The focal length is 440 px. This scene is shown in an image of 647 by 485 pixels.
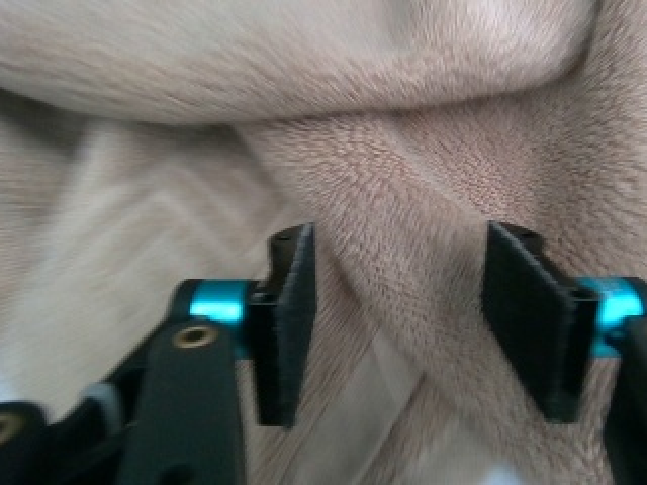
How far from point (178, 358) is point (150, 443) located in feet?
0.049

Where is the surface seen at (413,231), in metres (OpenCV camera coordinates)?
(0.027, -0.003, 0.129)

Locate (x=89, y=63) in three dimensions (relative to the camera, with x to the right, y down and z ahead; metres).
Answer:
(-0.066, -0.051, 0.128)

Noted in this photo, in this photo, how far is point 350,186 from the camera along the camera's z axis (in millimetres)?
133

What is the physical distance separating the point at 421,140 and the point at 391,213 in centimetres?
4.1

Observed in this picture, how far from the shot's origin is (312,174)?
13.7 cm

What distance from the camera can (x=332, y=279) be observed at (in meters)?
0.136

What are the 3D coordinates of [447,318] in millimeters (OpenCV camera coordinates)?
(34, 21, 119)

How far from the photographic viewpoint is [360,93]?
13.3 cm

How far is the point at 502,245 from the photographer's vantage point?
0.310ft

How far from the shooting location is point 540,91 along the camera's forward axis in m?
0.156

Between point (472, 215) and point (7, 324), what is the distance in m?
0.151

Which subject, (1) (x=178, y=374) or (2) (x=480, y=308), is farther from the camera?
(2) (x=480, y=308)

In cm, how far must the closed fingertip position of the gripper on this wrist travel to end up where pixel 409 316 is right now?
1.8

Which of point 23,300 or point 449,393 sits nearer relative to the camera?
point 449,393

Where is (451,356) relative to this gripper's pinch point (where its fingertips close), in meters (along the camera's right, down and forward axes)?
(0.017, 0.022, 0.002)

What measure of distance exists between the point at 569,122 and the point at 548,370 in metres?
0.102

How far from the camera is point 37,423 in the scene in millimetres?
57

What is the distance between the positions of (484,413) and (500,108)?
0.109 meters

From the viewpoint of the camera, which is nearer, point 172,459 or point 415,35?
point 172,459

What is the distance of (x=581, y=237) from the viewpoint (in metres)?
0.123

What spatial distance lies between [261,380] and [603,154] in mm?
118

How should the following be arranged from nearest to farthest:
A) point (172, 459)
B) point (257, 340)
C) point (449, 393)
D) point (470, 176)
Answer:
point (172, 459), point (257, 340), point (449, 393), point (470, 176)

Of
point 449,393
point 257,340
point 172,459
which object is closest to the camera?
point 172,459

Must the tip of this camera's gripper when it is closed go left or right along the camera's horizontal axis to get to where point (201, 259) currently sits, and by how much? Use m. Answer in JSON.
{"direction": "left", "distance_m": 0.056}

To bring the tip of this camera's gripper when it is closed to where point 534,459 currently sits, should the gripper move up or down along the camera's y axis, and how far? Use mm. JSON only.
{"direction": "down", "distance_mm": 42}

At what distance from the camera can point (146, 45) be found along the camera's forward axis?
12.6 centimetres
